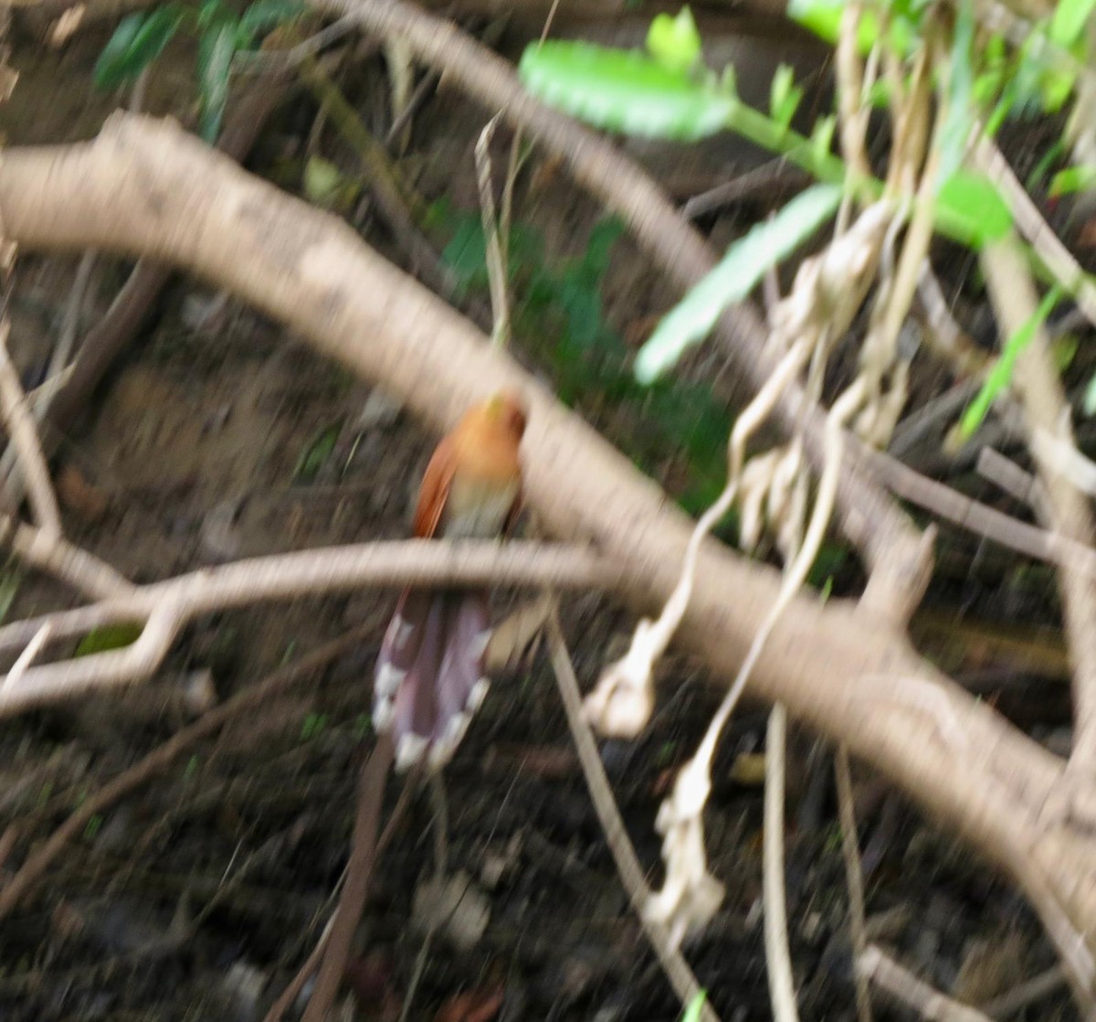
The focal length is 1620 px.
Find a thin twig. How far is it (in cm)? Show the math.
Position in the image: (493, 239)
Opposite edges: (487, 122), (502, 346)
Size in pixels = sqrt((502 - 487)^2 + (346 - 122)^2) = 225 px
True size ≈ 14.2 cm
Depth = focal length * true size / size in pixels = 1620 * 14.2 / 225 = 102.2 cm
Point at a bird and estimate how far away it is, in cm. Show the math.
Position in the image: (448, 615)
Opposite edges: (409, 767), (494, 395)
Size in pixels = sqrt((494 - 409)^2 + (767 - 395)^2) = 382 px
True size ≈ 25.9 cm
Depth = focal length * true size / size in pixels = 1620 * 25.9 / 382 = 109.8 cm
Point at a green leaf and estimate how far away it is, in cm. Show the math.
Position in the image: (624, 91)
Opposite edges: (521, 62), (727, 120)
Size in pixels = sqrt((727 - 521)^2 + (120 - 62)^2) = 214 px
True size ≈ 10.6 cm
Depth = focal length * true size / size in pixels = 1620 * 10.6 / 214 = 80.2 cm
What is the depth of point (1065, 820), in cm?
86.2
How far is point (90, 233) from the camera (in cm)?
104.8
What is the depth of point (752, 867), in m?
1.32
